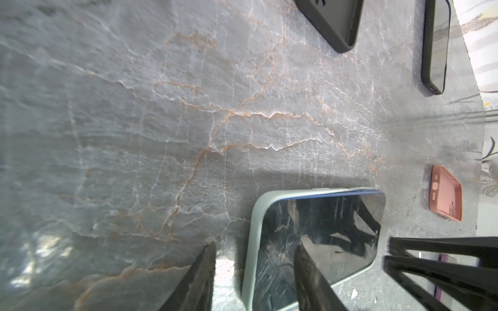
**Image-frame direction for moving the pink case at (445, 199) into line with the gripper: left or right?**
left

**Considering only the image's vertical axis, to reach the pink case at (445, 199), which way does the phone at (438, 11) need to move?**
down

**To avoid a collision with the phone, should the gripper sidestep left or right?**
left

